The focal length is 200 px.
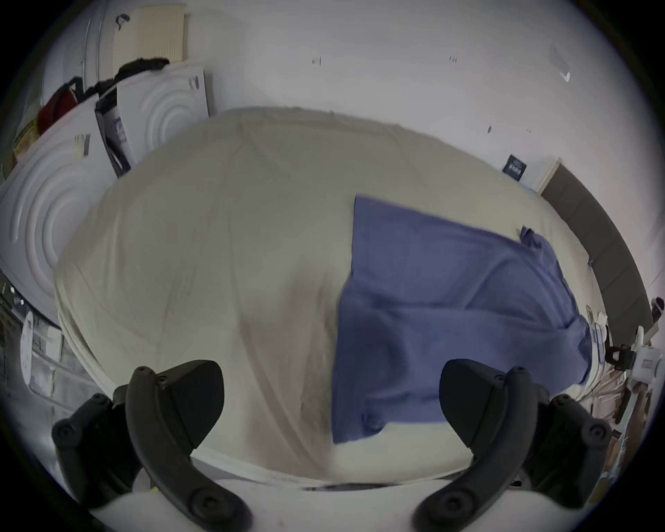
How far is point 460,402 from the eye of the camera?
54 mm
